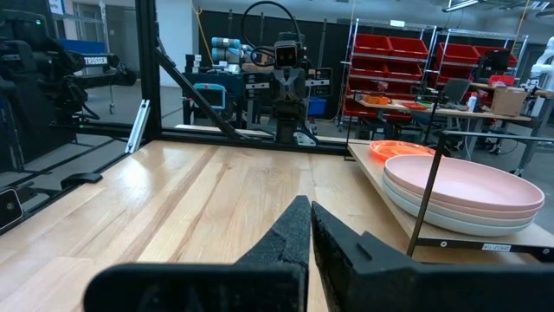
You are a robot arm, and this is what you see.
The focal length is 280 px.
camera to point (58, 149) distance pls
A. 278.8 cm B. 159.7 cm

A

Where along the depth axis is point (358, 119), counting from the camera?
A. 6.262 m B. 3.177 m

B

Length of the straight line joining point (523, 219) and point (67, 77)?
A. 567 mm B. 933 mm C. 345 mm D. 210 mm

B

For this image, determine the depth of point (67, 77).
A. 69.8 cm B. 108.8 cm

A

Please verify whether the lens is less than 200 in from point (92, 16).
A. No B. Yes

B

